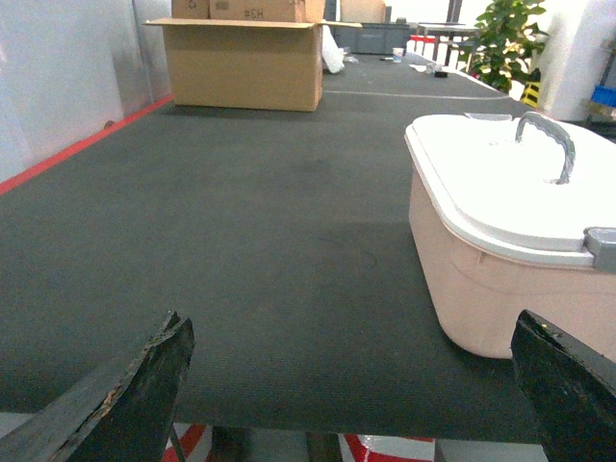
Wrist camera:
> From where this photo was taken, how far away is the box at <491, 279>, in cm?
Depth: 30.0 centimeters.
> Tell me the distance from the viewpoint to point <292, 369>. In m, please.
Around 0.367 meters.
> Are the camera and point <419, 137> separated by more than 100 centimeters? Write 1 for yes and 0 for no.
0
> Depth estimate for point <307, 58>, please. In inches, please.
Approximately 45.1 inches.
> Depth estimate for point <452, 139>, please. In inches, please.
It's roughly 17.9 inches from the lens.
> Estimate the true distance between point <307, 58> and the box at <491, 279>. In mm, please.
Best guess: 1033 millimeters.
